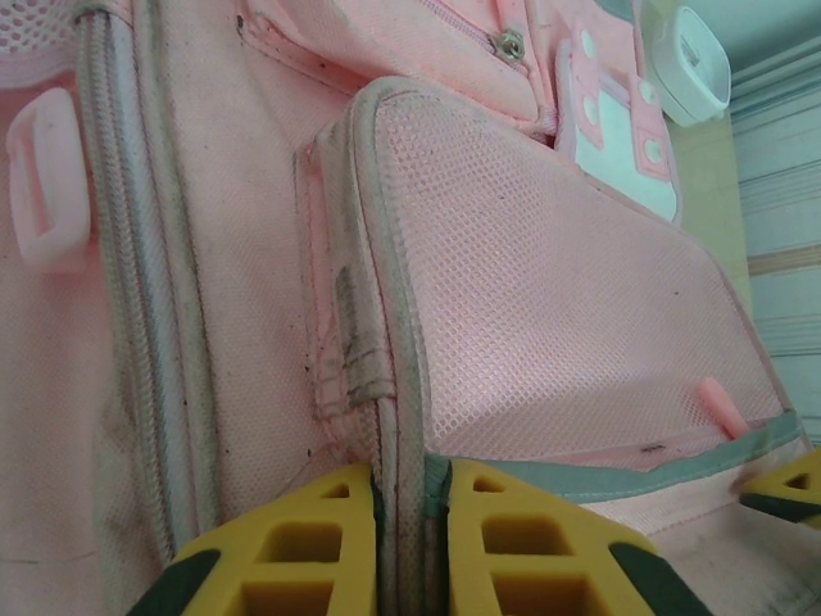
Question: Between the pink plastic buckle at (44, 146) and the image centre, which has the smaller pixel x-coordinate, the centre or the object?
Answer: The object.

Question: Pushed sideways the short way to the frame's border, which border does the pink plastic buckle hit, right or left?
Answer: Left.

